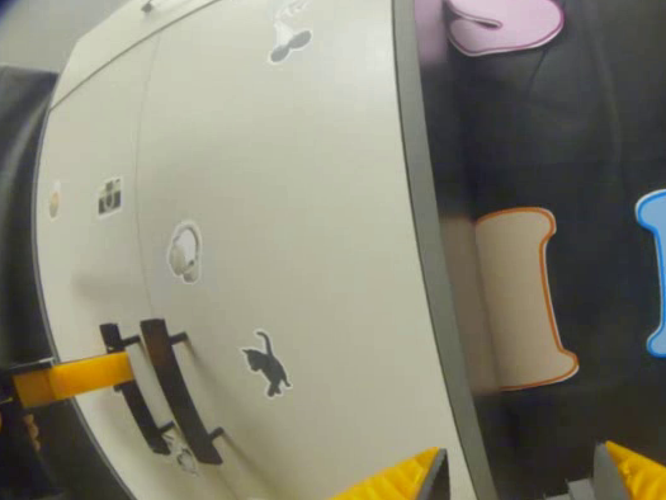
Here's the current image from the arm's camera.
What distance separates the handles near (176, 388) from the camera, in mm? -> 301 millimeters
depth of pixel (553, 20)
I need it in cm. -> 46.7 centimeters
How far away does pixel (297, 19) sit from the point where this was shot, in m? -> 0.296 meters
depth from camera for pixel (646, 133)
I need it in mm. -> 425 millimeters
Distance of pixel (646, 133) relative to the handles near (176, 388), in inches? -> 25.4 inches
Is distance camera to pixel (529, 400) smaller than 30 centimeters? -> nope
